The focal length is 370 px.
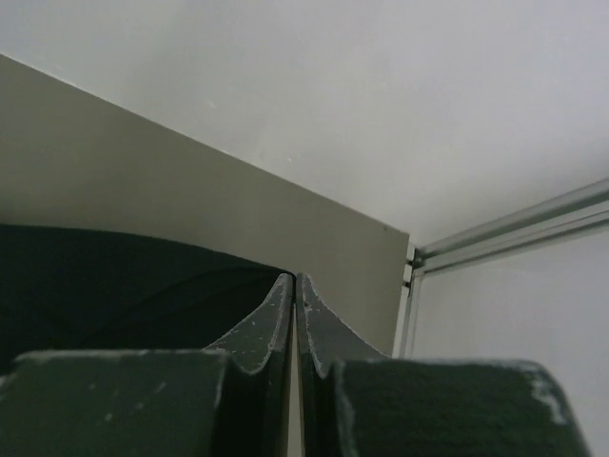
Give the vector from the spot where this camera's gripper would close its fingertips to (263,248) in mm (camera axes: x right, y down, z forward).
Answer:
(-39, -2, 238)

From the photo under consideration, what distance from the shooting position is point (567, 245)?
0.338 meters

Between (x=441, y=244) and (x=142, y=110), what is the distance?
37.1 cm

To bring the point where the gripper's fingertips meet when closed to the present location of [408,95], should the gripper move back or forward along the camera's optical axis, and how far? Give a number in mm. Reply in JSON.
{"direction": "forward", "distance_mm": 126}

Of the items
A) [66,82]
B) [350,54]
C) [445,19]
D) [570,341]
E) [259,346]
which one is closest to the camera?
[259,346]

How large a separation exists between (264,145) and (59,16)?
0.628 ft

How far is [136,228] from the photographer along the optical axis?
343 millimetres

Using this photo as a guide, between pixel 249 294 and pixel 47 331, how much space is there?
17.4 cm

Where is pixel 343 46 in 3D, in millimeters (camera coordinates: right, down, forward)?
(27, -126, 251)

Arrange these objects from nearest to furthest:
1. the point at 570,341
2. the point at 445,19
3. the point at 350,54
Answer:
the point at 445,19
the point at 350,54
the point at 570,341

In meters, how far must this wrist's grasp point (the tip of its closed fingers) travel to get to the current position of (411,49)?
0.182

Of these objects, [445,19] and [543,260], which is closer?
[445,19]

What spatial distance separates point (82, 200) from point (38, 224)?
0.128ft

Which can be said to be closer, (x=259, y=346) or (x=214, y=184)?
(x=259, y=346)

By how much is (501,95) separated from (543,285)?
191 millimetres

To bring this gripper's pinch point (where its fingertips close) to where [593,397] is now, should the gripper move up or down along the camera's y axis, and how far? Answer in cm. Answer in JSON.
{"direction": "down", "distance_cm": 10.5}

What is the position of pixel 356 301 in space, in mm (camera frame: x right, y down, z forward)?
(58, 77, 414)

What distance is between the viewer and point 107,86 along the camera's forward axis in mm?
347

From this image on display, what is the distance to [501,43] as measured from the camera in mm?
222

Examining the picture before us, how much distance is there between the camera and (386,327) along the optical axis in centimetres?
42.1

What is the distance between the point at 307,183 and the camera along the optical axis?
419 millimetres

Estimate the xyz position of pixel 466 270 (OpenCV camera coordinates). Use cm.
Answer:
(19.2, 4.6, 44.0)

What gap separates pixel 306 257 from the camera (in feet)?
1.327

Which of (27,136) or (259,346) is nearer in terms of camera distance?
(259,346)

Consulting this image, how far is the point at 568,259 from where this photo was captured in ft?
1.091

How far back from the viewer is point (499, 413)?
0.101ft

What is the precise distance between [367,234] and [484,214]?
129mm
